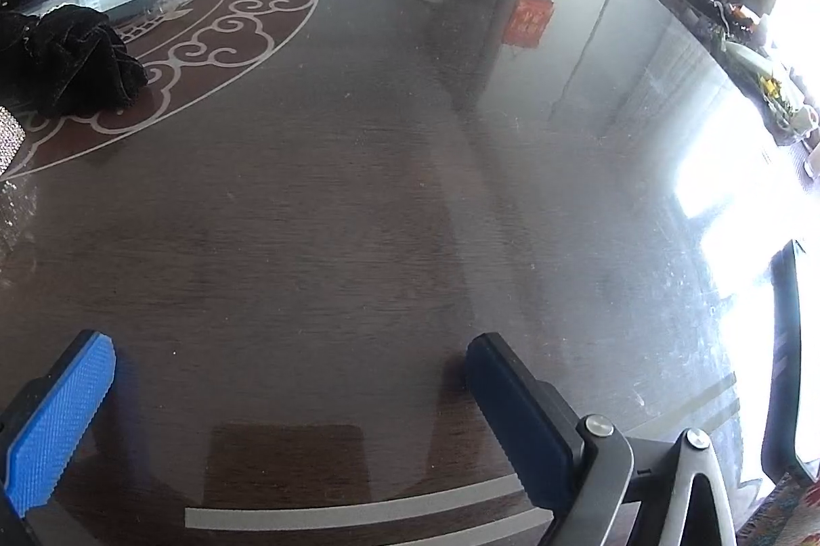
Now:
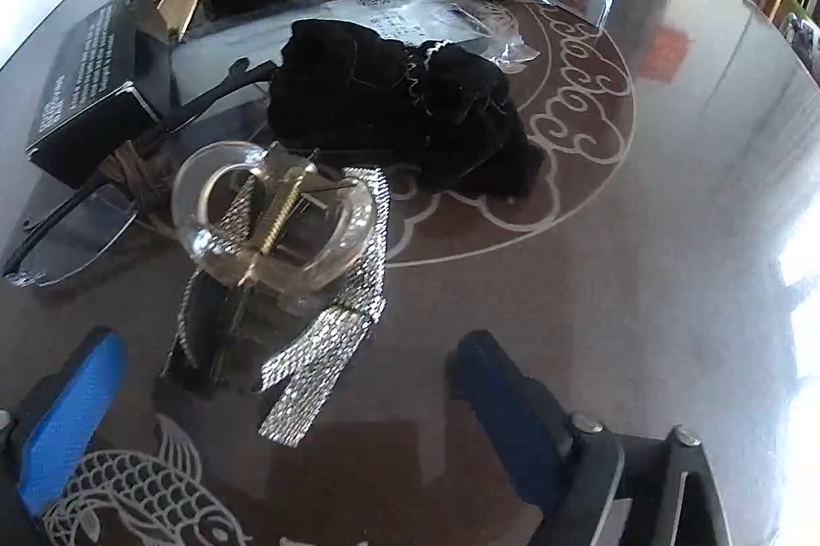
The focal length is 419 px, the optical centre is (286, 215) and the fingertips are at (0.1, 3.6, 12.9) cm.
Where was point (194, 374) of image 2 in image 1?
out of view
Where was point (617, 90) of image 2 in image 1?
[293, 7]
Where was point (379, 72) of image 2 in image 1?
[6, 39]
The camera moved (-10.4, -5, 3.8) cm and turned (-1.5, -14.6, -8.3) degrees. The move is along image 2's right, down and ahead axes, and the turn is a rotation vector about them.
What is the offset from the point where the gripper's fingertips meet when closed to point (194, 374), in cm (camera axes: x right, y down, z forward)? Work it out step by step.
Match in image 1: out of view, so can't triangulate
Estimated depth ≈ 12.2 cm
Right of the camera ≈ -2.9 cm
Down from the camera ≈ 5.0 cm
Offset = (right, down, depth) - fingertips = (-2.9, 5.0, 12.2) - (0.1, 3.6, 12.9) = (-3.0, 1.4, -0.7) cm
Between the fingers? maybe
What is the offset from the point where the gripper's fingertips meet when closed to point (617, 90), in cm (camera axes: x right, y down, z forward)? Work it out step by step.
Match in image 1: (293, 7)
Lens distortion: too large to triangulate
Estimated depth ≈ 16.5 cm
Right of the camera ≈ 17.9 cm
Down from the camera ≈ -6.8 cm
Offset = (right, down, depth) - fingertips = (17.9, -6.8, 16.5) - (0.1, 3.6, 12.9) = (17.8, -10.4, 3.6) cm
Between the fingers? no
